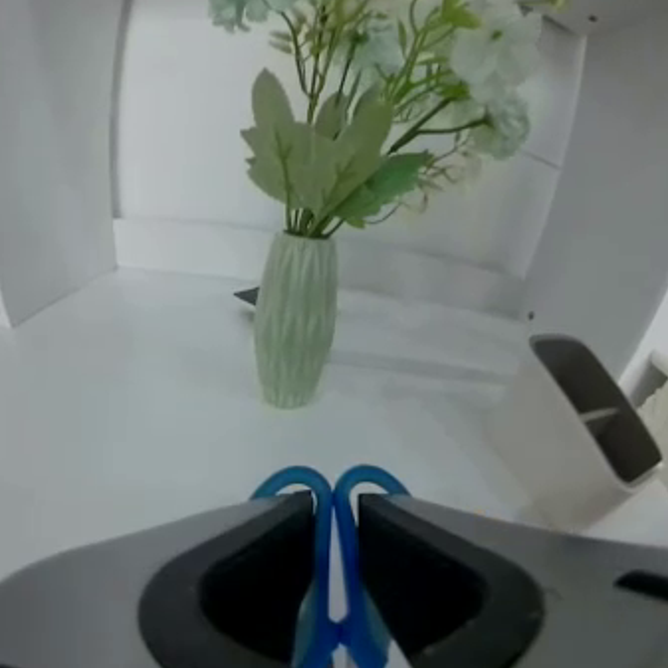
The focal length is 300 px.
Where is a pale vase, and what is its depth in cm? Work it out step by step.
Pixel: (294, 316)
Edge pixels: (253, 317), (336, 325)
Size in the image = √((336 − 253)² + (325 − 317)²) = 83 px
Physical size ≈ 5.4 cm
Distance from the camera = focal length × physical size ÷ size in the image = 300 × 5.4 ÷ 83 = 19.5 cm
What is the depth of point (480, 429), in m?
0.241
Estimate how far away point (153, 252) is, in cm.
42.6
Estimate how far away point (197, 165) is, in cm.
38.2
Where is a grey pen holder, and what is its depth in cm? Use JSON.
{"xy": [595, 417], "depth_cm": 17.6}
